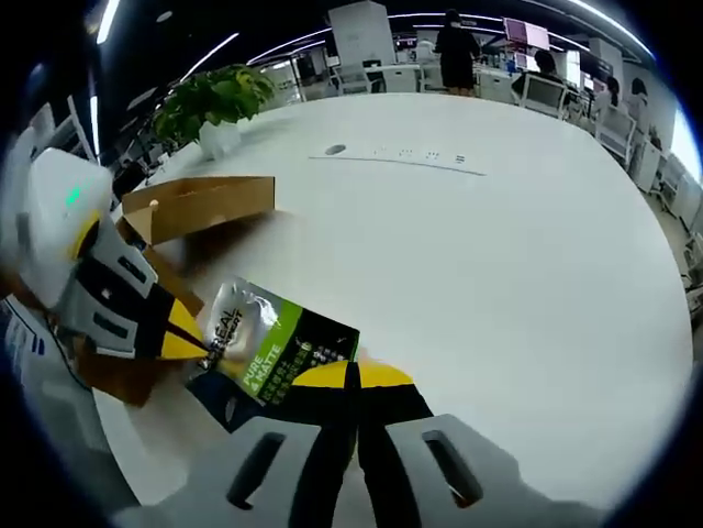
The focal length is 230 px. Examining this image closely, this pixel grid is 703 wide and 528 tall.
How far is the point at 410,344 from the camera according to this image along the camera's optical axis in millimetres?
144

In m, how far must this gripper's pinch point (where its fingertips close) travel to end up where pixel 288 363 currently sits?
0.06

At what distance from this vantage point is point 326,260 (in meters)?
0.21

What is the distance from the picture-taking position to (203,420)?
122 millimetres

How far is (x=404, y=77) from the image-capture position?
6.949 feet

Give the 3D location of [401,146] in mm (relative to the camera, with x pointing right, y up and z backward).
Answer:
(80, 186, -342)

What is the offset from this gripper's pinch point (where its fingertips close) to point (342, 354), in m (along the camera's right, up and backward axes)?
(-0.018, -0.006, -0.014)

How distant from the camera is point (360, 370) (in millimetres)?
91

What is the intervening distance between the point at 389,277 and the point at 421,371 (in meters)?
0.08

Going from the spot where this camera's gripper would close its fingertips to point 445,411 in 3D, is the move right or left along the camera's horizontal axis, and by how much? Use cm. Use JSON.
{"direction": "right", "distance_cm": 4.4}

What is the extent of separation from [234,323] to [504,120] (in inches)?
26.05

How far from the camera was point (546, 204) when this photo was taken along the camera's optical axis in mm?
201

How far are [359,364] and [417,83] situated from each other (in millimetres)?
3140

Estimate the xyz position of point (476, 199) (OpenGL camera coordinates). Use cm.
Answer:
(13.8, 6.7, -22.6)

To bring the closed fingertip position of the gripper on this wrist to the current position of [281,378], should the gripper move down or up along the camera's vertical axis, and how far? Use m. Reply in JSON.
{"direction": "down", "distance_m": 0.029}

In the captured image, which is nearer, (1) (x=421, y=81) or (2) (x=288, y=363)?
(2) (x=288, y=363)

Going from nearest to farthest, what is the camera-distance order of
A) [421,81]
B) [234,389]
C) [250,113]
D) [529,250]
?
1. [234,389]
2. [529,250]
3. [250,113]
4. [421,81]

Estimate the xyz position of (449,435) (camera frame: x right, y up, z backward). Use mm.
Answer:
(28, -50, -48)

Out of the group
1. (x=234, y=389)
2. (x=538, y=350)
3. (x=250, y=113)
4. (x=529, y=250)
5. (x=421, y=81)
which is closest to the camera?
(x=538, y=350)

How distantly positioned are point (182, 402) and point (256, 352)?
96mm

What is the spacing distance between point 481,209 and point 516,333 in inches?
5.42

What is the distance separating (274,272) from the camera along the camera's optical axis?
0.21m

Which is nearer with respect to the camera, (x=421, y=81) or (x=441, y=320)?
(x=441, y=320)

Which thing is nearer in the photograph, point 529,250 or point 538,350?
point 538,350

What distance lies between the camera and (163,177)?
751 mm

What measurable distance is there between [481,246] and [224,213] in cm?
24.4

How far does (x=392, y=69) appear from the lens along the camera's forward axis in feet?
6.88
